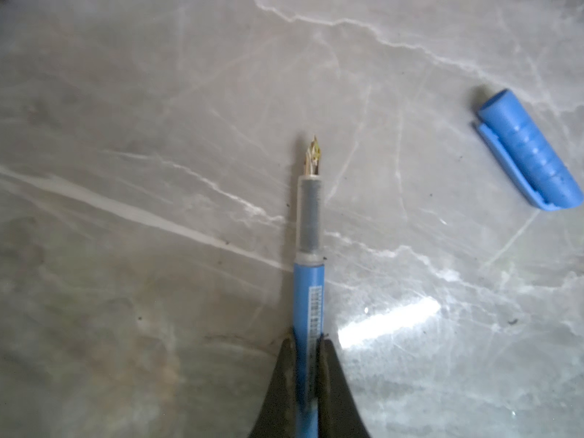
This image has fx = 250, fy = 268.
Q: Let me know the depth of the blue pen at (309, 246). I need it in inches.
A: 3.8 in.
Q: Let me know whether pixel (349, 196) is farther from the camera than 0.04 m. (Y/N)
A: Y.
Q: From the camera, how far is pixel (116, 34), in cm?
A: 9.3 cm.
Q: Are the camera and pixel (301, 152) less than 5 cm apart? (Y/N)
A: N.
